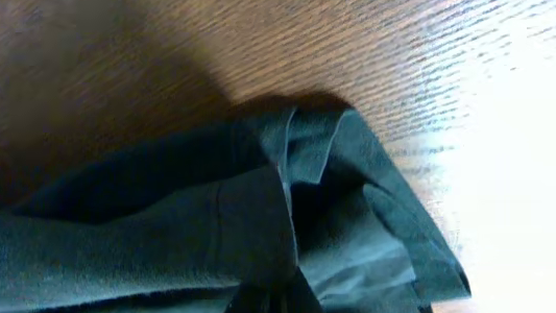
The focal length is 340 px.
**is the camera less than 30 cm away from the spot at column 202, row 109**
Yes

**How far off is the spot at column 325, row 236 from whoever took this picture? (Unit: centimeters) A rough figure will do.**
15 cm, roughly.

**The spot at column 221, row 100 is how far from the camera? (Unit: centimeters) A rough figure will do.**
Somewhere near 14 cm.

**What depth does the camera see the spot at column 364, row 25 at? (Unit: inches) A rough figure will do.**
Its depth is about 5 in.

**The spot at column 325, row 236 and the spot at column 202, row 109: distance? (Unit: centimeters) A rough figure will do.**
About 8 cm apart.

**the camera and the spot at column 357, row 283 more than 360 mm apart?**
No

